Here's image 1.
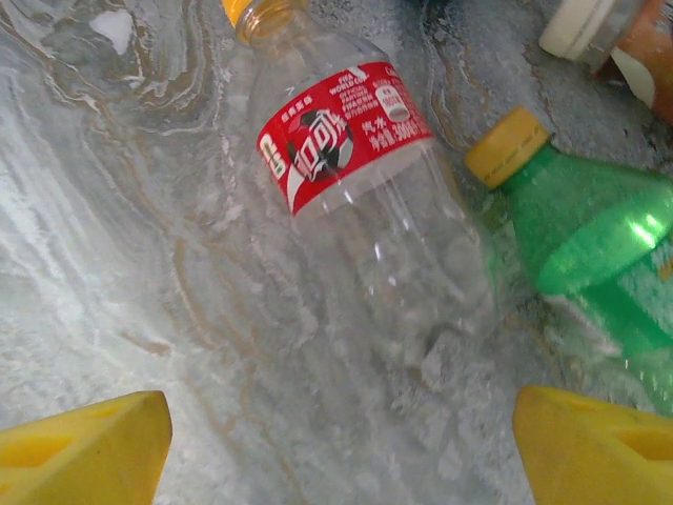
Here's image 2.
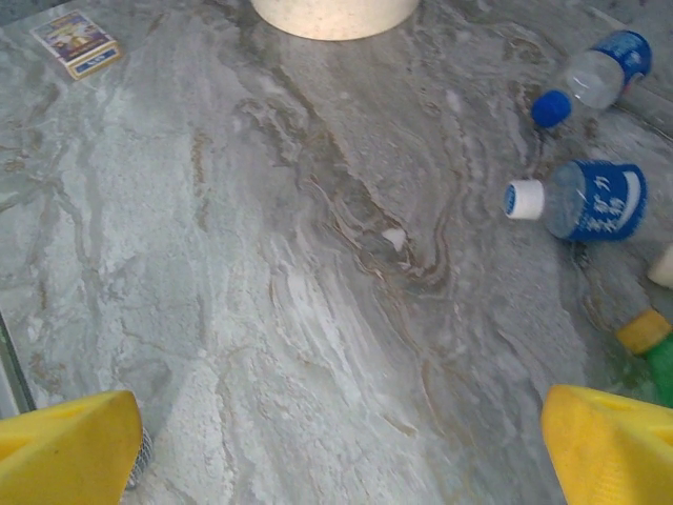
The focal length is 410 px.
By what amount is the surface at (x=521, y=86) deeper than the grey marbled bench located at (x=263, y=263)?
9.6 cm
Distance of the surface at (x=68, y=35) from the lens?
46.0 cm
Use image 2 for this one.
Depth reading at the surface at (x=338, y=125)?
41.2 cm
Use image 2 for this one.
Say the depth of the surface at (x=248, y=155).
39.6 cm
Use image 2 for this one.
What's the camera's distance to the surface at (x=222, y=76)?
45.1 cm
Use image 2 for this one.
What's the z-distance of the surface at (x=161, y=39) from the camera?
48.4 cm
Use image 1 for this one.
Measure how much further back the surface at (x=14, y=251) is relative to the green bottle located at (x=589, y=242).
4.2 cm
